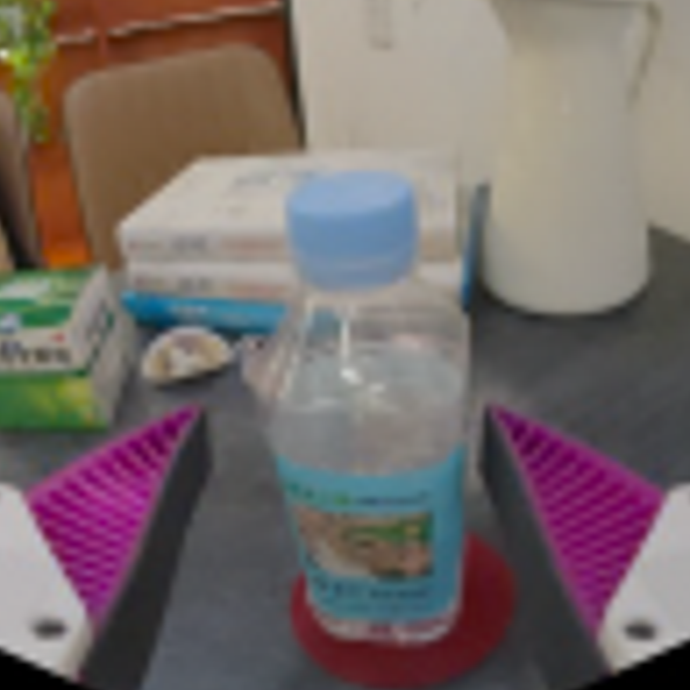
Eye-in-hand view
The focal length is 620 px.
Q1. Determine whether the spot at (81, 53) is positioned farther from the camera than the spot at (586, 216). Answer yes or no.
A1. Yes.

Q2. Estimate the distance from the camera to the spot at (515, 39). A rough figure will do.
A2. About 33 centimeters from the camera.

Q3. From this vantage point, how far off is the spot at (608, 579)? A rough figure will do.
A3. Around 9 centimeters.

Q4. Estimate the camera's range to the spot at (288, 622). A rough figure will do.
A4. About 24 centimeters from the camera.

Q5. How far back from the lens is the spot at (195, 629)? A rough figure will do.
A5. Roughly 23 centimeters.

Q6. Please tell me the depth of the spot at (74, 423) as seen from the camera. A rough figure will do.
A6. It's 34 centimeters away.

